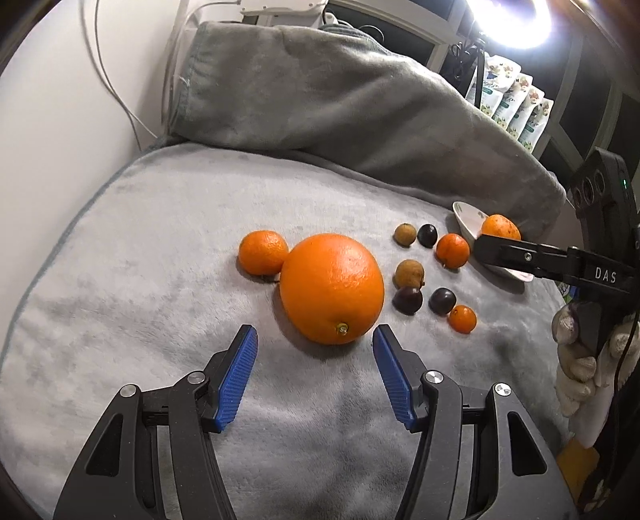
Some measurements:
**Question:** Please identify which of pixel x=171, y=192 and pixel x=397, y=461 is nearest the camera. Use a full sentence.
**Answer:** In this photo, of pixel x=171, y=192 and pixel x=397, y=461, the one closer to the camera is pixel x=397, y=461.

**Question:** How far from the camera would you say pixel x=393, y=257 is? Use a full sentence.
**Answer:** Measured from the camera, pixel x=393, y=257 is 23.8 centimeters away.

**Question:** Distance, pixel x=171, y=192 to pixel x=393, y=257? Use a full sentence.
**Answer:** A string stretched from pixel x=171, y=192 to pixel x=393, y=257 would measure 23.4 centimeters.

